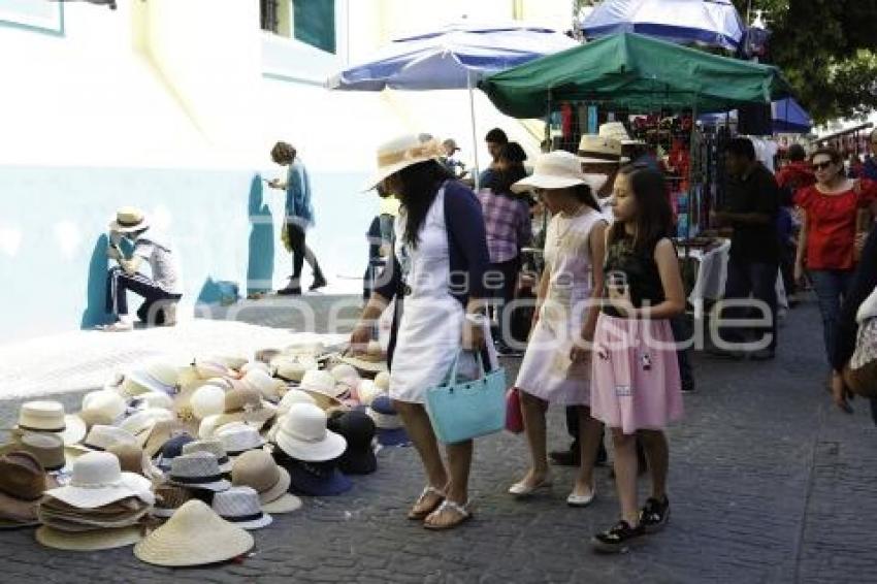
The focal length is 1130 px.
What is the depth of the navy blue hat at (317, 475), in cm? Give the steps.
Opposite edges: (290, 478), (350, 481)
Real size: about 29.2 cm
Size in the image = sqrt((350 - 290)^2 + (481 - 478)^2) = 60 px
Depth = focal length * real size / size in the image = 1130 * 29.2 / 60 = 549.9 cm
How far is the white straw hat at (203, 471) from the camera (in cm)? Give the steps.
Opposite edges: (168, 474), (231, 484)
Real size: about 28.5 cm
Size in the image = sqrt((231 - 168)^2 + (484 - 474)^2) = 64 px
Depth = focal length * real size / size in the image = 1130 * 28.5 / 64 = 503.2 cm
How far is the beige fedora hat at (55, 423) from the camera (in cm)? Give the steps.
Opposite edges: (19, 409), (86, 431)
Real size: about 34.1 cm
Size in the image = sqrt((86 - 19)^2 + (431 - 409)^2) = 71 px
Depth = focal length * real size / size in the image = 1130 * 34.1 / 71 = 542.7 cm
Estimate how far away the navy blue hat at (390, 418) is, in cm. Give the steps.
Opposite edges: (378, 395), (397, 446)
Real size: about 31.0 cm
Size in the image = sqrt((397 - 378)^2 + (446 - 395)^2) = 54 px
Depth = focal length * real size / size in the image = 1130 * 31.0 / 54 = 648.7 cm
